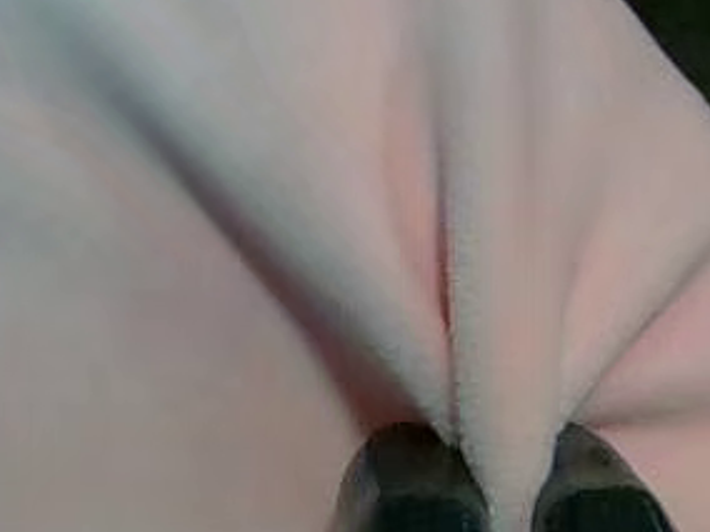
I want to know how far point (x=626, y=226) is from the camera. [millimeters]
Roughly 115 millimeters.
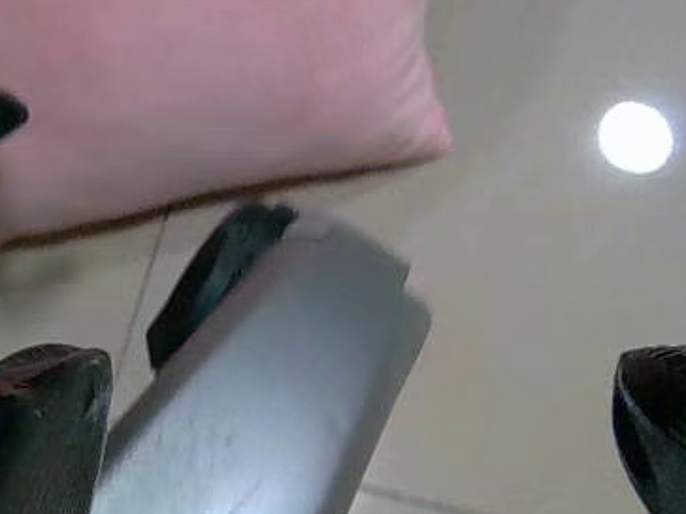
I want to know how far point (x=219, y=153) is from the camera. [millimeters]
Roughly 507 millimeters.
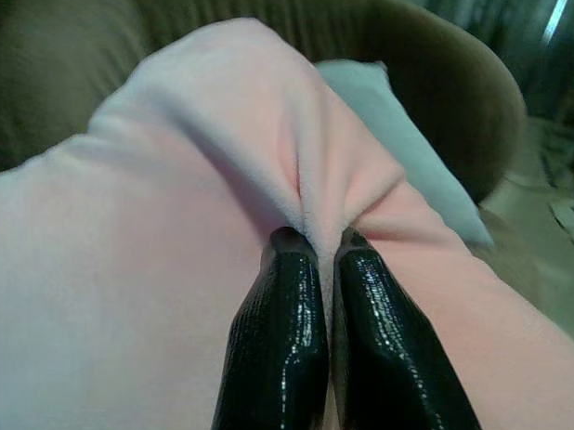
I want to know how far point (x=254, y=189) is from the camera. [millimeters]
Roughly 107 millimeters.
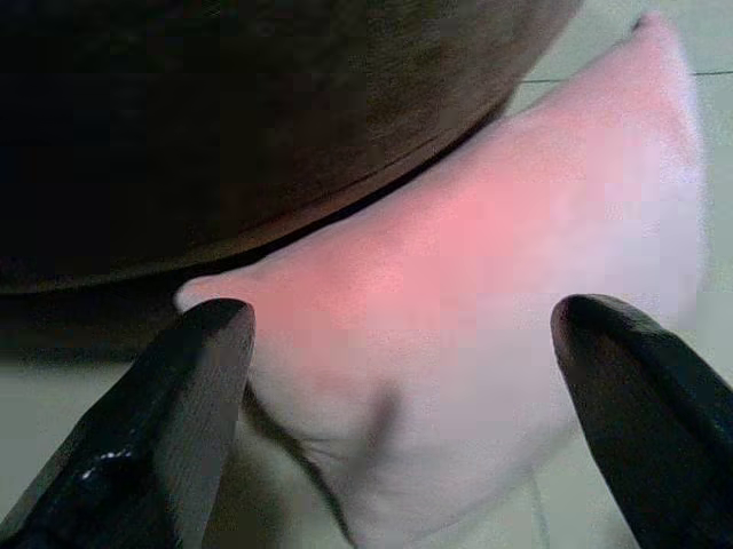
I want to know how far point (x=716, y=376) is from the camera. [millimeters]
Roughly 67 millimeters.
